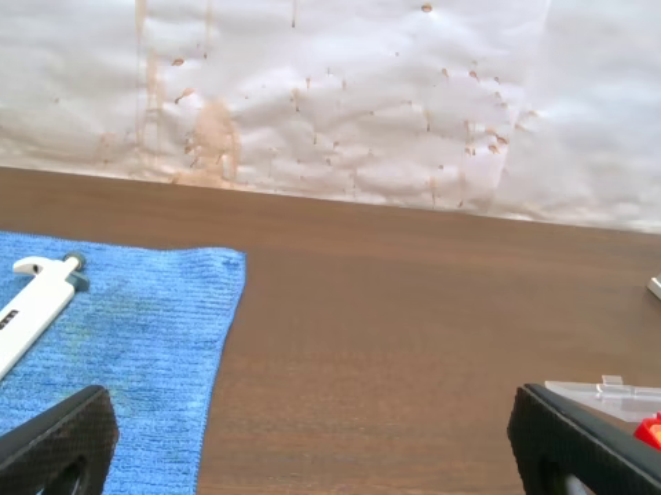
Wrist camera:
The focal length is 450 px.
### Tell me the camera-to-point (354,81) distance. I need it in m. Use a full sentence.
The camera sees point (354,81) at a depth of 0.554 meters.

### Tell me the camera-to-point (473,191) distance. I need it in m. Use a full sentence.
The camera sees point (473,191) at a depth of 0.626 meters.

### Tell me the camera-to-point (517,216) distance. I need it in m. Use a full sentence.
The camera sees point (517,216) at a depth of 0.646 meters.

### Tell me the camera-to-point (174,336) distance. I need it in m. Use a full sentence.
The camera sees point (174,336) at a depth of 0.345 meters.

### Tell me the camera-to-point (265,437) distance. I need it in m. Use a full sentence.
The camera sees point (265,437) at a depth of 0.282 meters.

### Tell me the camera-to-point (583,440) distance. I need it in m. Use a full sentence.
The camera sees point (583,440) at a depth of 0.072 meters.

